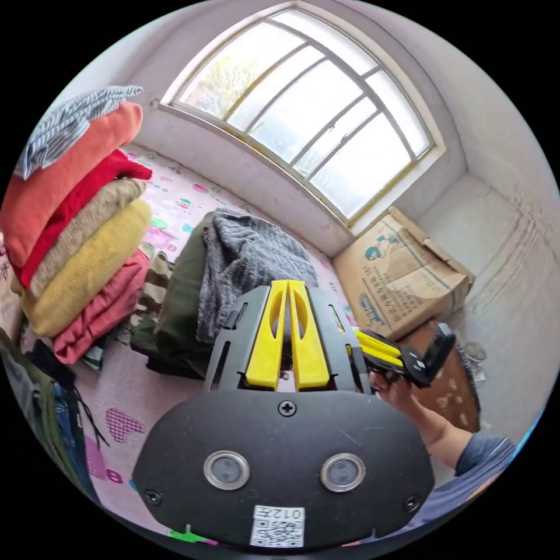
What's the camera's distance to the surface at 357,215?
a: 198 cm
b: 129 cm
a
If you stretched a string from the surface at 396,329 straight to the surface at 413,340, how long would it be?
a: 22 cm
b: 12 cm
a
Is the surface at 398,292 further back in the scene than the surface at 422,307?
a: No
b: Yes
b
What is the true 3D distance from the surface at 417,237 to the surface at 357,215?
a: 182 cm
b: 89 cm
b
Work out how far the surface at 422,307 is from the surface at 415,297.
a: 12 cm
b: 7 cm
a
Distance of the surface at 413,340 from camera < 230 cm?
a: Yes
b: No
a
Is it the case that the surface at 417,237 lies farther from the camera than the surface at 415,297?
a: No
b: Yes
b
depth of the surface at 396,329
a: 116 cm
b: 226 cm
a
